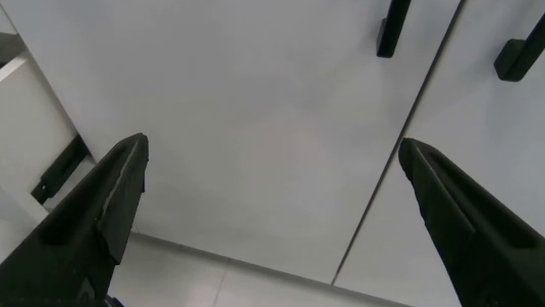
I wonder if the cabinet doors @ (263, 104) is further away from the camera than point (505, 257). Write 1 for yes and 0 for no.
1
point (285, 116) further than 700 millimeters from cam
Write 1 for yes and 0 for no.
0
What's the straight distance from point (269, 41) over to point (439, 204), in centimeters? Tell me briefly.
From point (269, 41) to point (439, 204) it is 20.4 centimeters.
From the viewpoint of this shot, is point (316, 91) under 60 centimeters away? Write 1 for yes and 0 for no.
1
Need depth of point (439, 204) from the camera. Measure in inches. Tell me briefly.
Point (439, 204) lies at roughly 4.0 inches from the camera.
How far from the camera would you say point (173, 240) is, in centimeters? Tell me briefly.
The camera is separated from point (173, 240) by 63.3 centimeters.
